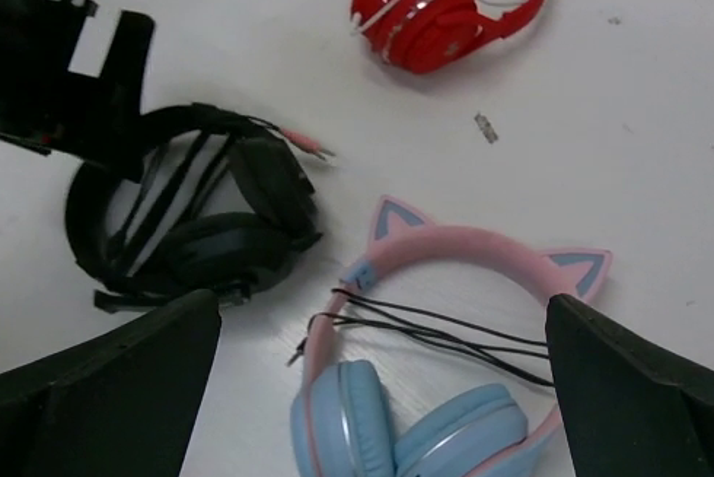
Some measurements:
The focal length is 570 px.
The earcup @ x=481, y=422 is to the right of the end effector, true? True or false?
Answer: true
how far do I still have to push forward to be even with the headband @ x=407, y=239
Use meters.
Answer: 0.180 meters
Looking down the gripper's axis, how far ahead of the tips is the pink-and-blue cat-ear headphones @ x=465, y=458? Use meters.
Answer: 0.020 meters
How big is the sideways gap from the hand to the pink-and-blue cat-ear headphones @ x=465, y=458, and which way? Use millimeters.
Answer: 39 millimeters right
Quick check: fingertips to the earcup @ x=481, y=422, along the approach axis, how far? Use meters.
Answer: 0.039 meters
